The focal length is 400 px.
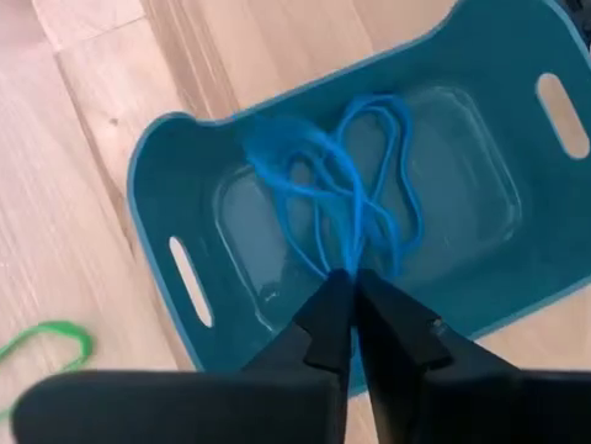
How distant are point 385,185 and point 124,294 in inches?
5.02

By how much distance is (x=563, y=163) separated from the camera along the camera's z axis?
0.147m

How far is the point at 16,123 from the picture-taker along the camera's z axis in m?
0.192

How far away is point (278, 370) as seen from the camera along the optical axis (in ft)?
0.190

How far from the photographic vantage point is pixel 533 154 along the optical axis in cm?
15.9

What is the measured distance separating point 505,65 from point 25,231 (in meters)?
0.218

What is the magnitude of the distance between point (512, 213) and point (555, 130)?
0.134ft

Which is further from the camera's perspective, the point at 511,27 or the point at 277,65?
the point at 277,65

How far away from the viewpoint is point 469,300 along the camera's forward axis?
0.142 metres

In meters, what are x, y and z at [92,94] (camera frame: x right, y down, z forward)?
(-0.095, -0.060, 0.192)

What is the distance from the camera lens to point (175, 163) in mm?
143

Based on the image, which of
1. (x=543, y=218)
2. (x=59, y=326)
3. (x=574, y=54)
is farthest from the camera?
(x=59, y=326)

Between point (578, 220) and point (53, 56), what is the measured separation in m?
0.237

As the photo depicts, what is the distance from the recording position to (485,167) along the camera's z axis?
0.584ft

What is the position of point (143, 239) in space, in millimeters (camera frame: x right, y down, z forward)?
(-46, 5, 124)

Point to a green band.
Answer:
[5,363]

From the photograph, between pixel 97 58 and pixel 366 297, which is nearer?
pixel 366 297

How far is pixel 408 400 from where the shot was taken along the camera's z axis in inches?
2.62
